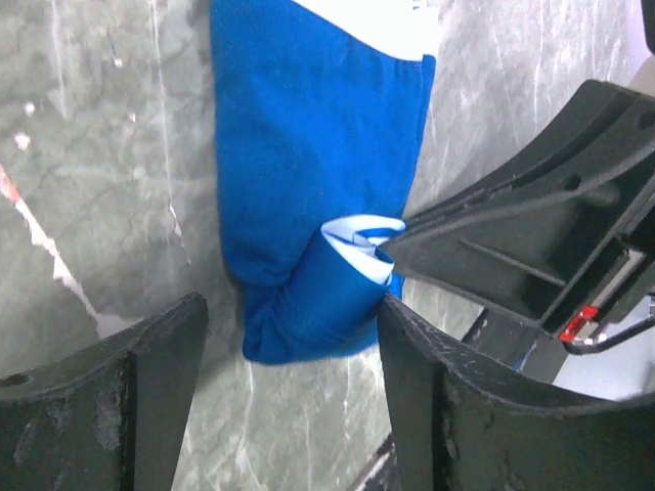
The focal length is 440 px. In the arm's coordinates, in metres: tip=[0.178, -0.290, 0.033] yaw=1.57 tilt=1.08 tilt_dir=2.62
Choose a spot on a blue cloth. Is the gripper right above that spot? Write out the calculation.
Blue cloth: pixel (323, 101)
Going straight down, the gripper lands at: (285, 299)
Error right in the image ≈ 0.017 m
Error up in the image ≈ 0.071 m
Image right, in the arm's axes = (cos(yaw), sin(yaw)) = (cos(1.57), sin(1.57)) = (0.001, 1.000)
Image up, in the arm's axes = (-sin(yaw), cos(yaw)) = (-1.000, 0.001)
Move = error right * image right + error up * image up = 0.017 * (0.001, 1.000) + 0.071 * (-1.000, 0.001) = (-0.071, 0.017) m
New position = tip + move = (0.178, -0.290) + (-0.071, 0.017) = (0.107, -0.273) m
Length of the move = sqrt((-0.071)^2 + 0.017^2) = 0.073 m
Lined up (within 0.02 m)? 0.073 >= 0.02, so no
